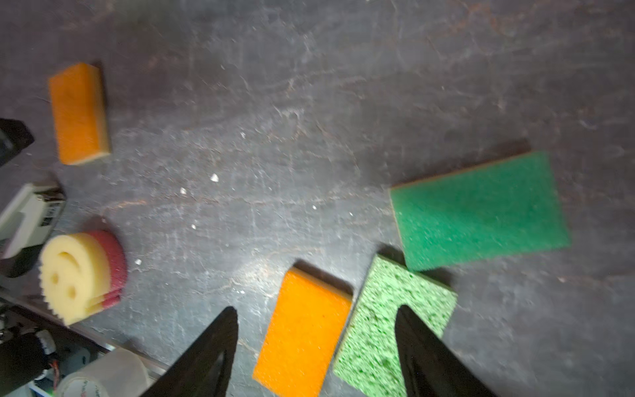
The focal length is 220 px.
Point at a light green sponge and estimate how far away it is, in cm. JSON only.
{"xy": [367, 366], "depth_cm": 20.6}
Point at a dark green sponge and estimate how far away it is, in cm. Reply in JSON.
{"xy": [486, 211], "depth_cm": 17.9}
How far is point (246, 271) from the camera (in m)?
0.256
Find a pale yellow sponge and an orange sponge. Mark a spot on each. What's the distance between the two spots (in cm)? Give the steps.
Pale yellow sponge: at (82, 269), depth ~ 26.8 cm
Orange sponge: at (309, 316), depth ~ 21.9 cm
Gap across the image ~ 27.6 cm
Depth gap = 26.8 - 21.9 = 4.9 cm
Total distance = sqrt(gap across the image**2 + depth gap**2) = sqrt(27.6**2 + 4.9**2) = 28.0 cm
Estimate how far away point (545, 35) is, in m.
0.183
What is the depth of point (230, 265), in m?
0.262
